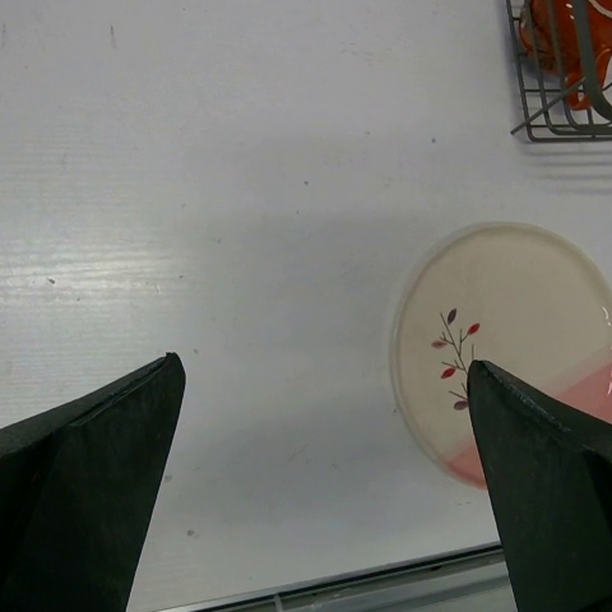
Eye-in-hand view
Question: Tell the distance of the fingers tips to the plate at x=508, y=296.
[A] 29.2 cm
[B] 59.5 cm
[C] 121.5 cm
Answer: A

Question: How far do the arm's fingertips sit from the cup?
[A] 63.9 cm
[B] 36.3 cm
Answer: B

